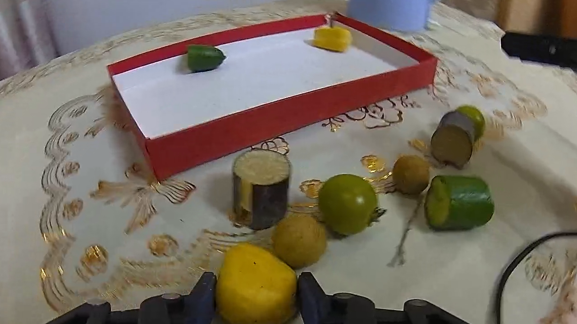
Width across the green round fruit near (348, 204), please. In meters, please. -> About 0.035 meters across.
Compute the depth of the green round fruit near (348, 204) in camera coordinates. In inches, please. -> Around 7.1 inches.
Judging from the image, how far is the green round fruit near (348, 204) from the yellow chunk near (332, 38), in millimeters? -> They're about 294 millimeters apart.
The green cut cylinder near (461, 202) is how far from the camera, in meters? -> 0.178 meters or so.
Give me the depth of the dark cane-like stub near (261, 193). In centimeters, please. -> Its depth is about 18.6 centimeters.
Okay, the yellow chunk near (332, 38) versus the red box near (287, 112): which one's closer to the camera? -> The red box is the nearer one.
